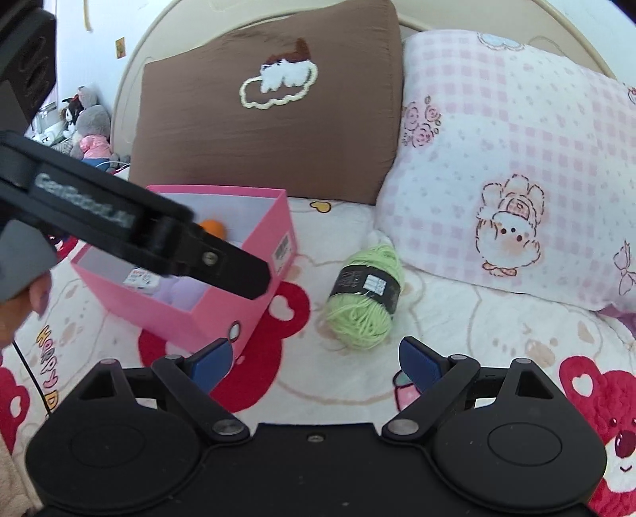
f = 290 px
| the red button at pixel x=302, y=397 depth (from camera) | Not in the image |
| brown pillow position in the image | x=270, y=115 |
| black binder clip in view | NO |
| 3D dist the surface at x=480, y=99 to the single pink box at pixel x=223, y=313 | 42.0 cm |
